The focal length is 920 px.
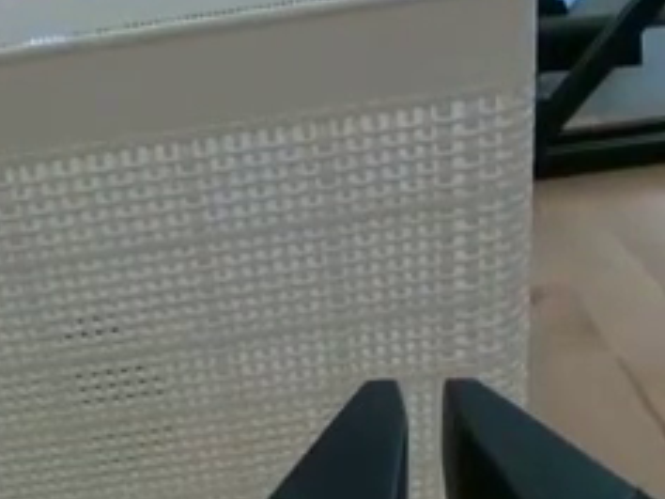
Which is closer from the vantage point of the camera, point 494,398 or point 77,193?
point 494,398

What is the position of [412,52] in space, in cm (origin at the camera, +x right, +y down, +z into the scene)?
(1.6, -4.0, 18.6)

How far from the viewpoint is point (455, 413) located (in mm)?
96

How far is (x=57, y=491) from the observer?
224mm

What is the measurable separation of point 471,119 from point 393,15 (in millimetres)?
28

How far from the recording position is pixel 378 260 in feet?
0.669

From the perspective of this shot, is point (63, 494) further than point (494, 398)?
Yes

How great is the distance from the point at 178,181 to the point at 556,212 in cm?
50.9

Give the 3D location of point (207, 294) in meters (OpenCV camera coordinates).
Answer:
(-0.028, 0.010, 0.205)

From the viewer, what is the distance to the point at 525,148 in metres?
0.196

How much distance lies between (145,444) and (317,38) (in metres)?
0.105

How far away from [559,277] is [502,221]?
372 mm

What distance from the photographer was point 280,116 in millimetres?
190

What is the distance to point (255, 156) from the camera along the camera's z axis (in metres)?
0.193

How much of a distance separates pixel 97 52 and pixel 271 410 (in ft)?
0.300

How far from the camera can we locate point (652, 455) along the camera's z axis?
383 mm

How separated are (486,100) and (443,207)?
0.082 ft

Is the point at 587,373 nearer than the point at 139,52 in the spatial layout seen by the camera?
No

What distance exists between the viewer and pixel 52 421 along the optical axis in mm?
217

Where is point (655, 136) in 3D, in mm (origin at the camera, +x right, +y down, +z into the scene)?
(262, -92, 743)

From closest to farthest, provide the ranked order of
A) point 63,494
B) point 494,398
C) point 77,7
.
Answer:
point 494,398, point 63,494, point 77,7

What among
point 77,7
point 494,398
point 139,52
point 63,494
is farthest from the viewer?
point 77,7

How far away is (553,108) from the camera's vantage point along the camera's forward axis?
0.720 meters
